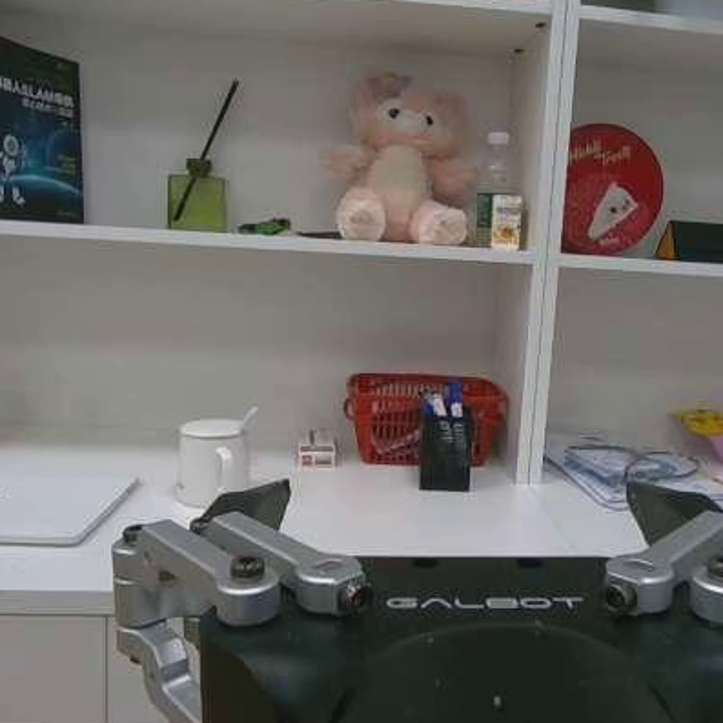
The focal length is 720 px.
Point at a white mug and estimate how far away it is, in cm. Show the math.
Location: (210, 463)
Opposite edges: (179, 455), (248, 460)
Size in the image = sqrt((248 - 179)^2 + (460 - 455)^2) = 69 px
Actual size ≈ 8.6 cm
Depth = focal length * actual size / size in the image = 720 * 8.6 / 69 = 89.7 cm
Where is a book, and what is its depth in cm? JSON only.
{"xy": [22, 128], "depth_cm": 103.5}
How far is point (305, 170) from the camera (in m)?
1.199
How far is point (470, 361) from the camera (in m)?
1.275
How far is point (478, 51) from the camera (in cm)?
117.8
